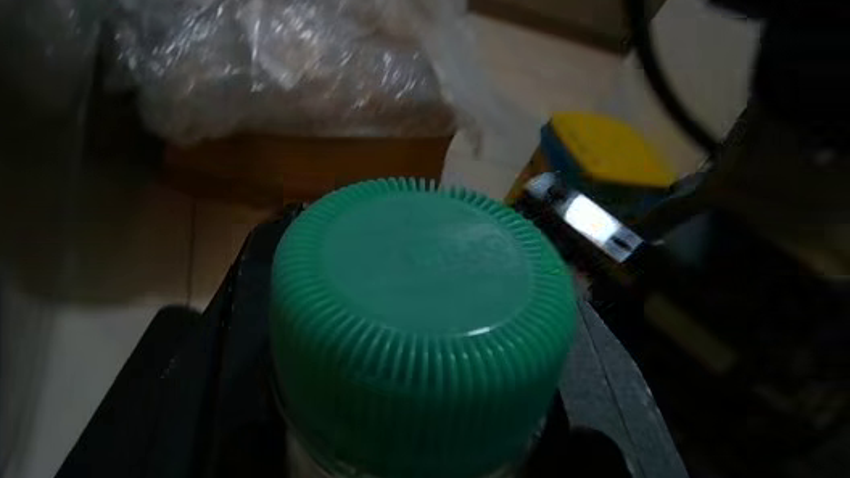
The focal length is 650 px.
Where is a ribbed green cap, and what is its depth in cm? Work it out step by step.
Location: (422, 303)
Opposite edges: (271, 305), (564, 360)
Apparent span = √((564 - 271)² + (360 - 305)²) = 298 px
Real span ≈ 3.0 cm
Depth = focal length × real span / apparent span = 650 × 3.0 / 298 = 6.5 cm
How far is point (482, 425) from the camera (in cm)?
6.0
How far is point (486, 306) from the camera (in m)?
0.064
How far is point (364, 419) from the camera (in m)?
0.060
